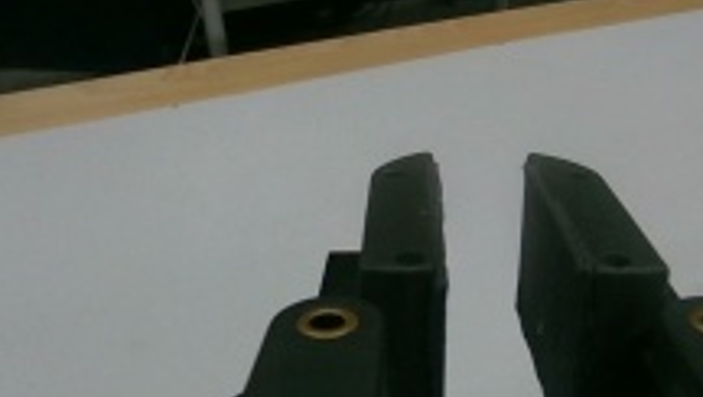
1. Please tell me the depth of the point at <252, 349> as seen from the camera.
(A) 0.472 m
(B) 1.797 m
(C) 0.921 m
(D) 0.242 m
D
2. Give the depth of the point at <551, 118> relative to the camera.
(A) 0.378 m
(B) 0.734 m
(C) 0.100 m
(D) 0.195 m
A
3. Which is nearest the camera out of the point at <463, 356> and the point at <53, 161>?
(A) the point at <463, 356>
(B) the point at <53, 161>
A
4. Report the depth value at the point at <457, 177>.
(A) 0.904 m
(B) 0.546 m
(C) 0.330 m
C
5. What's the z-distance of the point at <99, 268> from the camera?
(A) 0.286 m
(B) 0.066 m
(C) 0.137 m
A
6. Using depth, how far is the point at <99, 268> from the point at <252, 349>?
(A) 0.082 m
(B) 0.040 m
A
